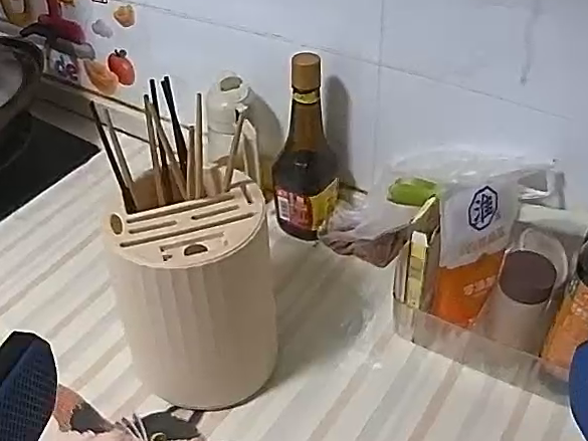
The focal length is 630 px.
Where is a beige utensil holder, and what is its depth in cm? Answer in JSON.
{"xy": [190, 269], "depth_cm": 47.7}
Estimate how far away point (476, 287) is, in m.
0.632
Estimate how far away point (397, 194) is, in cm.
66.4
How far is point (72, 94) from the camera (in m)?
1.043
